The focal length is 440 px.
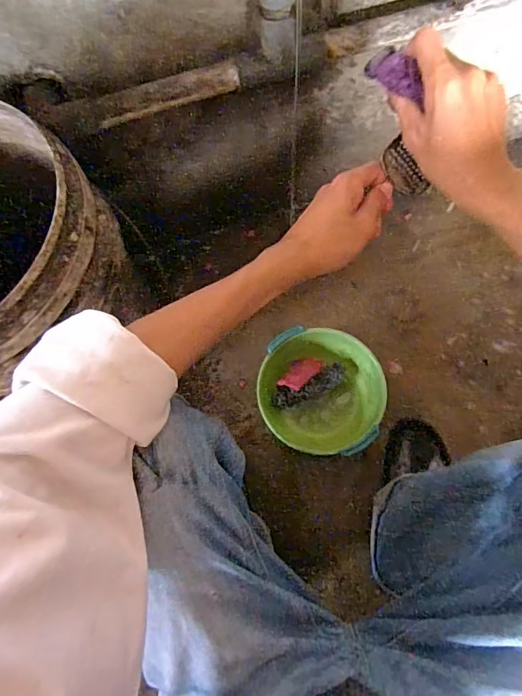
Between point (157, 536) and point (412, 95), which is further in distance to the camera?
point (412, 95)

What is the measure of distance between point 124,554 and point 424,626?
27.6 centimetres

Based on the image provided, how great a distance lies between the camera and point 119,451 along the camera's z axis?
10.85 inches

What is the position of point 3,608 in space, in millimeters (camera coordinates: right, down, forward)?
(-114, 115, 193)

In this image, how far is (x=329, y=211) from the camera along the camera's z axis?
0.37 m

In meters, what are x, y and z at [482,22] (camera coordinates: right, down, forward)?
(0.292, -0.428, 0.573)

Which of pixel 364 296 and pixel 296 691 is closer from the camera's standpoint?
pixel 296 691

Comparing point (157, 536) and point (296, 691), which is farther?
point (296, 691)

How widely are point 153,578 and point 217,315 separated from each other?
0.643ft

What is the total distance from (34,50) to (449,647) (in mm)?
715

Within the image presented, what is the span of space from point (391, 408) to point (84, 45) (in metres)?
0.68

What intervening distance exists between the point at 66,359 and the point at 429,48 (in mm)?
363

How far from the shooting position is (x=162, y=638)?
33.5 cm

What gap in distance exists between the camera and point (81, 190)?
0.46 m

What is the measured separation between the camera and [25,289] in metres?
0.40

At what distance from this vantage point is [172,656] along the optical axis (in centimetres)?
34.0

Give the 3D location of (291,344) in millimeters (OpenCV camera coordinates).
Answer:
(53, -6, 741)

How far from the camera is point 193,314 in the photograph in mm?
319

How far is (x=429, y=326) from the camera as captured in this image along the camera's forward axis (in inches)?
32.85

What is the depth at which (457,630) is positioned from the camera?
36.3 centimetres

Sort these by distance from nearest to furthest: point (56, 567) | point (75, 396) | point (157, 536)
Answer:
point (56, 567) < point (75, 396) < point (157, 536)

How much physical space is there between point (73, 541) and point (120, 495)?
4.5 cm

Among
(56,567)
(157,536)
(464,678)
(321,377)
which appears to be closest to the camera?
(56,567)
